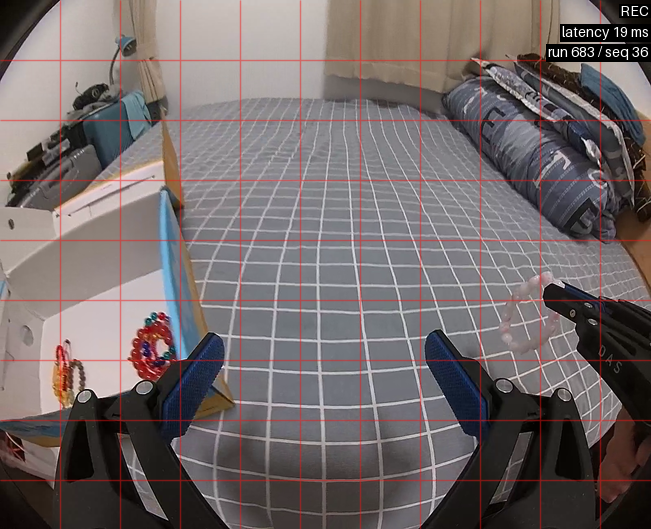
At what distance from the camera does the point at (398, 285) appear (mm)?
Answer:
Approximately 316 mm
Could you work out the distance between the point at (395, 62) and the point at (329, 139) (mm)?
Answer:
Approximately 519 mm
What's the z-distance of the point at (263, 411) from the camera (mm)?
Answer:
Approximately 204 mm
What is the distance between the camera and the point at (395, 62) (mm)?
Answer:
Approximately 748 mm
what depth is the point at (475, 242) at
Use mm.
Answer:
Approximately 391 mm
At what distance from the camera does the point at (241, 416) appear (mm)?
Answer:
Approximately 199 mm
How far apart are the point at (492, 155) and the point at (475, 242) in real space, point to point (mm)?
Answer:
Approximately 602 mm
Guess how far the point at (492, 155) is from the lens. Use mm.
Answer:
Approximately 706 mm
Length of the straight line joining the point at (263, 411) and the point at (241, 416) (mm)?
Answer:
Approximately 23 mm
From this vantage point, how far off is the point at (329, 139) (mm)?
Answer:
Approximately 732 mm
